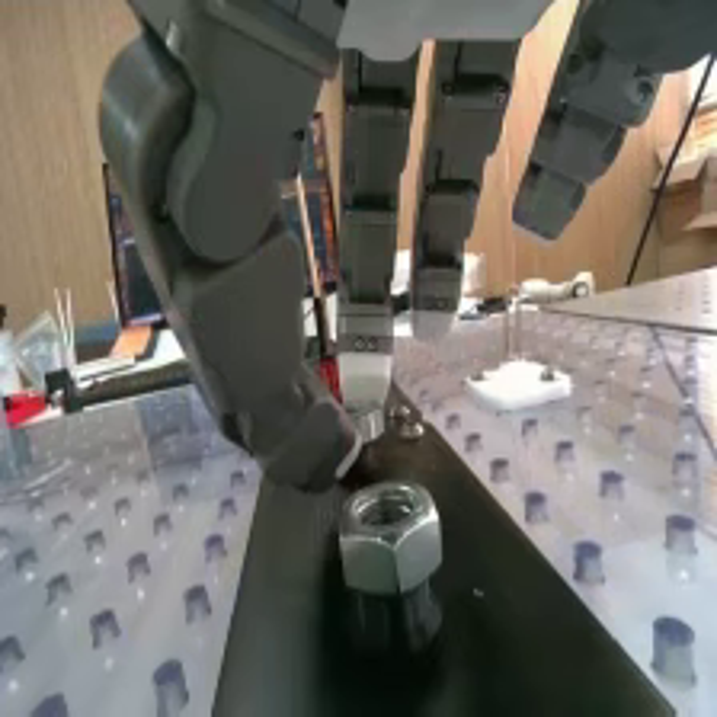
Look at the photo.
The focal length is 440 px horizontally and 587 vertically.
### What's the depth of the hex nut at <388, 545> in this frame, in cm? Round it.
about 8 cm

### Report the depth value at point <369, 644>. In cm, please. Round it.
about 8 cm

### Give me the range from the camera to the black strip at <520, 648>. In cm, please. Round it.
about 8 cm

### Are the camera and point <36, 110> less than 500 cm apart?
yes

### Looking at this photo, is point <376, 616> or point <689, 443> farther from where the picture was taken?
point <689, 443>

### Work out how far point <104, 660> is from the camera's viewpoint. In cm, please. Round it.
about 10 cm

